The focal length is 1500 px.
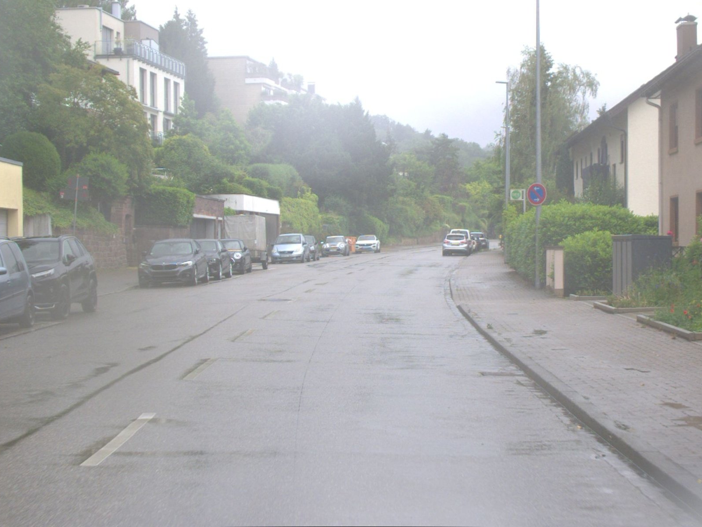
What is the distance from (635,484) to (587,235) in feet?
93.2

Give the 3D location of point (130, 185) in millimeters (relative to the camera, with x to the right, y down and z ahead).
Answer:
(-8256, -2901, 56265)

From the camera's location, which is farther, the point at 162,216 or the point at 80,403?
the point at 162,216

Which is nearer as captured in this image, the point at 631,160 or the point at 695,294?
the point at 695,294

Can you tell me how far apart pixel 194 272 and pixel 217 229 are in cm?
3061

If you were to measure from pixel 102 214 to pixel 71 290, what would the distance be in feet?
89.0

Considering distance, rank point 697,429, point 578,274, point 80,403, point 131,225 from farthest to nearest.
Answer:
1. point 131,225
2. point 578,274
3. point 80,403
4. point 697,429

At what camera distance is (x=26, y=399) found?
47.1ft

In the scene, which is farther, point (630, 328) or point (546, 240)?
point (546, 240)

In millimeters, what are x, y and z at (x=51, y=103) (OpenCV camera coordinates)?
(-13038, -6918, 65412)

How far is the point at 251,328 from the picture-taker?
24.7 m

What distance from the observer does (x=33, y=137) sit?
5585 cm

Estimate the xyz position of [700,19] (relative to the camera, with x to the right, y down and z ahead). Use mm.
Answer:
(16998, -11747, 73119)

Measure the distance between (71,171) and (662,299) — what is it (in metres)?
30.8

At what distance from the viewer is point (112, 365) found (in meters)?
18.0

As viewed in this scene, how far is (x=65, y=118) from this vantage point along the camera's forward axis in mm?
61845

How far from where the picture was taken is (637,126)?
67.2 m

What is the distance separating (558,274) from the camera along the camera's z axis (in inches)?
1578

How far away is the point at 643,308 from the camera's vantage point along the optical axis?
26.9m

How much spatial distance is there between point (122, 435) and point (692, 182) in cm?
3682

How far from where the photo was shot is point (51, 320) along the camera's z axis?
28316 mm

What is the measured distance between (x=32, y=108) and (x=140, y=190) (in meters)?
5.90

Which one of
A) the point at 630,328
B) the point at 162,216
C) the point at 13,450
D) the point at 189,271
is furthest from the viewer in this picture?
the point at 162,216
